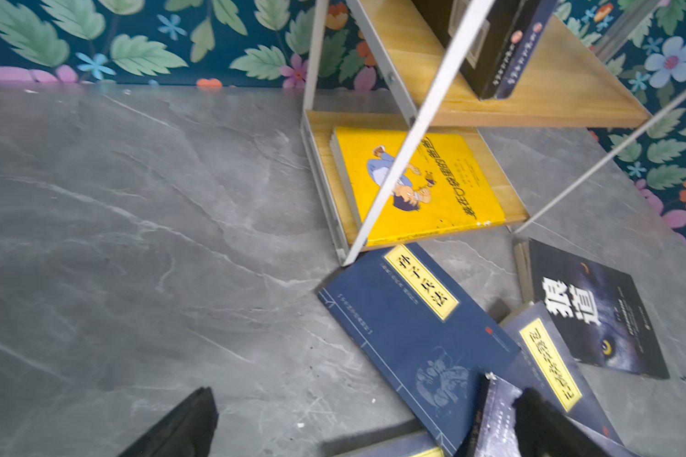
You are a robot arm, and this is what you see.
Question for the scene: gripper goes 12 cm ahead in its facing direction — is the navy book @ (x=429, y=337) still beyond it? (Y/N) Y
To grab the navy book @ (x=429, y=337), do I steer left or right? right
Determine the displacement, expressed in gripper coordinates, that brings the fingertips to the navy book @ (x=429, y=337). right 6.1 cm, then down 15.0 cm, then forward 17.5 cm
